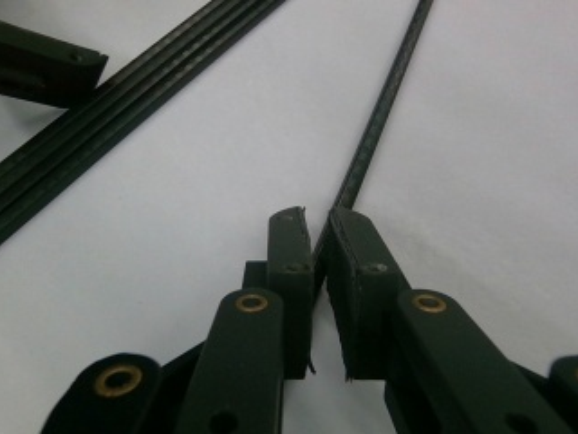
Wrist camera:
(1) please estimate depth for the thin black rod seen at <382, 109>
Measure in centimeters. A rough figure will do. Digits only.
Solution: 13
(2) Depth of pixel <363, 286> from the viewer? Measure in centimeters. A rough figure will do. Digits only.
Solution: 7
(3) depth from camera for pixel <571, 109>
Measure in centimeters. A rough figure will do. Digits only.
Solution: 12
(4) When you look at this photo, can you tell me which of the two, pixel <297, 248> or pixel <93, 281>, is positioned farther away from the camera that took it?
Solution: pixel <93, 281>
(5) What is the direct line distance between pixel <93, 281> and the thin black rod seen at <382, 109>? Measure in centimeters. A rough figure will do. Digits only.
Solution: 11
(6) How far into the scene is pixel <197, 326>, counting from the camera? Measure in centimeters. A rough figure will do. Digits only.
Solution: 11
